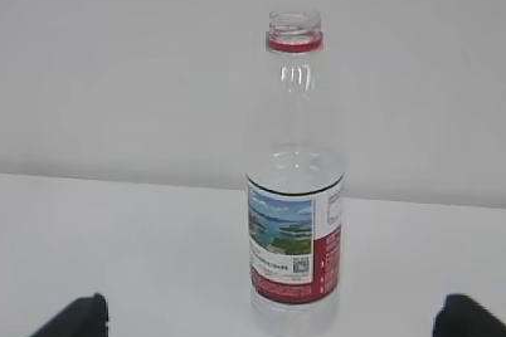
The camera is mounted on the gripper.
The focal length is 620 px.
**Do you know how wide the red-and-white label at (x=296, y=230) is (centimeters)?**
Best guess: 5.8 centimeters.

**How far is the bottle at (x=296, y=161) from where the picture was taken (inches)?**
14.2 inches from the camera.

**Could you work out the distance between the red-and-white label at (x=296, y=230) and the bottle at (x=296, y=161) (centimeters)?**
I'd say 4.6 centimeters.

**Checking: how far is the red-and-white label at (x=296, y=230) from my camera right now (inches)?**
Somewhere near 14.9 inches.

